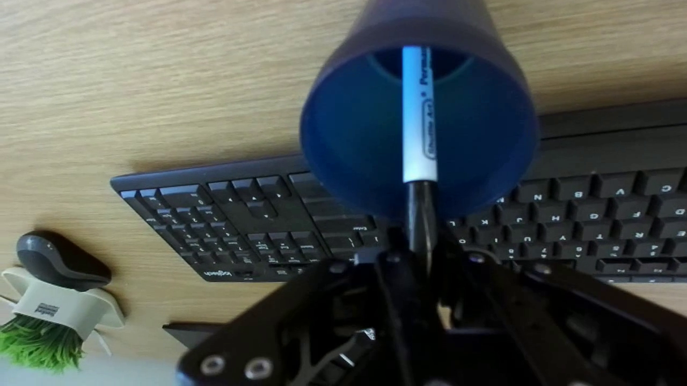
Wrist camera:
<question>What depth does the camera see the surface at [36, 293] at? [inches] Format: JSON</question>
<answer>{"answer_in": 20}</answer>
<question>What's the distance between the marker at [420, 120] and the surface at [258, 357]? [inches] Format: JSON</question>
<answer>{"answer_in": 4}</answer>
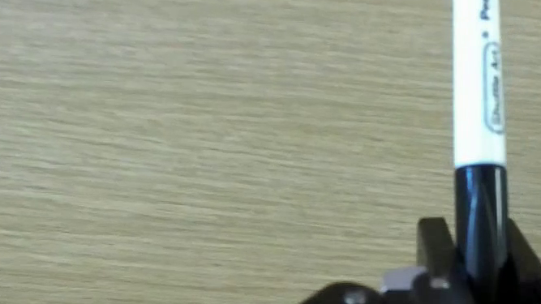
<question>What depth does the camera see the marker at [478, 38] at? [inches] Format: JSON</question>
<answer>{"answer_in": 5}</answer>
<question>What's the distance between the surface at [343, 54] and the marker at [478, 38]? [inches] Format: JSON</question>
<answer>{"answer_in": 4}</answer>
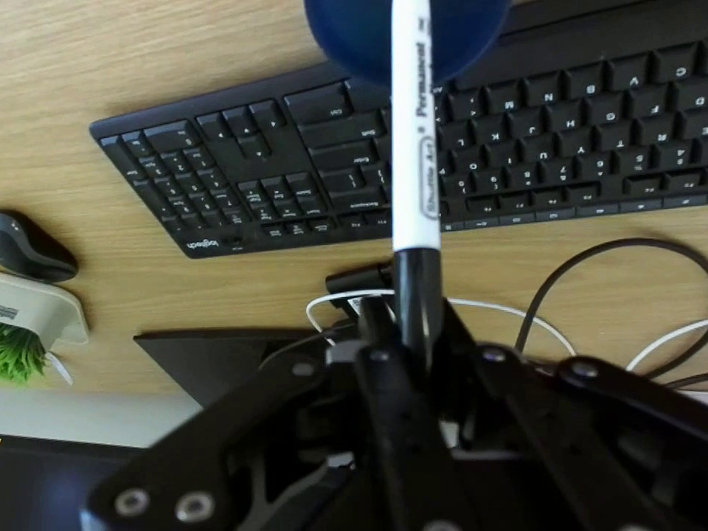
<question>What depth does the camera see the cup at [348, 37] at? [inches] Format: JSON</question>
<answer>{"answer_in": 9}</answer>
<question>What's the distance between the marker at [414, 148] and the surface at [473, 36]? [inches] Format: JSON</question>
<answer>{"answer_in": 4}</answer>
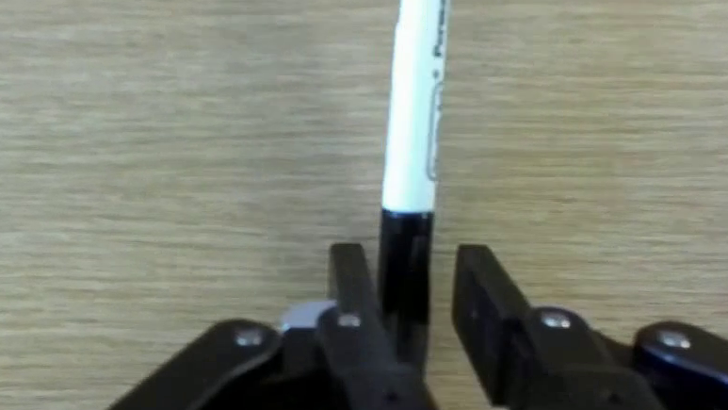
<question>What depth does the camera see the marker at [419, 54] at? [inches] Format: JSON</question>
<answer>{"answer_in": 6}</answer>
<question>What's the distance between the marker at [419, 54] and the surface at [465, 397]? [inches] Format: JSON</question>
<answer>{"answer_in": 4}</answer>
